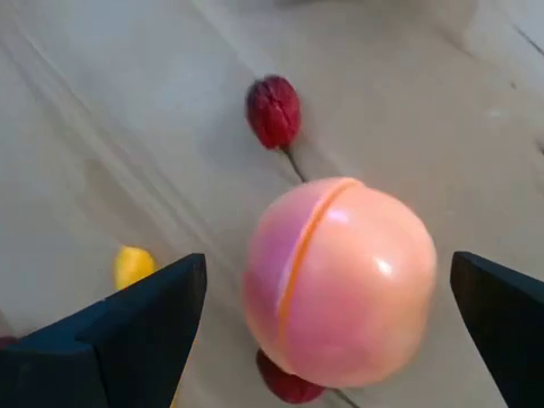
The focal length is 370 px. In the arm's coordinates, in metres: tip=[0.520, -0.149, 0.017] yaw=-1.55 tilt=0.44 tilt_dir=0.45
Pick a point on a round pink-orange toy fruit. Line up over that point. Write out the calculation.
Round pink-orange toy fruit: at (340, 273)
Going straight down, the gripper lands at: (334, 269)
Gap right in the image ~ 0.004 m
Gap up in the image ~ 0.003 m
Image right, in the arm's axes = (cos(yaw), sin(yaw)) = (cos(-1.55), sin(-1.55)) = (0.021, -1.000)
Image up, in the arm's axes = (-sin(yaw), cos(yaw)) = (1.000, 0.021)
Move = gap right * image right + gap up * image up = 0.004 * (0.021, -1.000) + 0.003 * (1.000, 0.021) = (0.003, -0.004) m
Target = tip + move = (0.520, -0.149) + (0.003, -0.004) = (0.523, -0.153) m
Distance to move = sqrt(0.003**2 + (-0.004)**2) = 0.005 m
Lined up already (within 0.02 m)? 0.005 < 0.02, so yes
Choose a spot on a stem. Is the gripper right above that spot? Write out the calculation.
Stem: at (287, 152)
Going straight down, the gripper lands at: (334, 269)
Gap right in the image ~ -0.016 m
Gap up in the image ~ 0.036 m
Image right, in the arm's axes = (cos(yaw), sin(yaw)) = (cos(-1.55), sin(-1.55)) = (0.021, -1.000)
Image up, in the arm's axes = (-sin(yaw), cos(yaw)) = (1.000, 0.021)
Move = gap right * image right + gap up * image up = -0.016 * (0.021, -1.000) + 0.036 * (1.000, 0.021) = (0.036, 0.017) m
Target = tip + move = (0.520, -0.149) + (0.036, 0.017) = (0.556, -0.132) m
Distance to move = sqrt(0.036**2 + 0.017**2) = 0.040 m
Lined up (within 0.02 m)? 0.040 >= 0.02, so no
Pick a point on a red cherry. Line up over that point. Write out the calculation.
Red cherry: at (272, 98)
Going straight down, the gripper lands at: (334, 269)
Gap right in the image ~ -0.018 m
Gap up in the image ~ 0.050 m
Image right, in the arm's axes = (cos(yaw), sin(yaw)) = (cos(-1.55), sin(-1.55)) = (0.021, -1.000)
Image up, in the arm's axes = (-sin(yaw), cos(yaw)) = (1.000, 0.021)
Move = gap right * image right + gap up * image up = -0.018 * (0.021, -1.000) + 0.050 * (1.000, 0.021) = (0.050, 0.019) m
Target = tip + move = (0.520, -0.149) + (0.050, 0.019) = (0.570, -0.130) m
Distance to move = sqrt(0.050**2 + 0.019**2) = 0.053 m
Lined up already (within 0.02 m)? 0.053 >= 0.02, so no
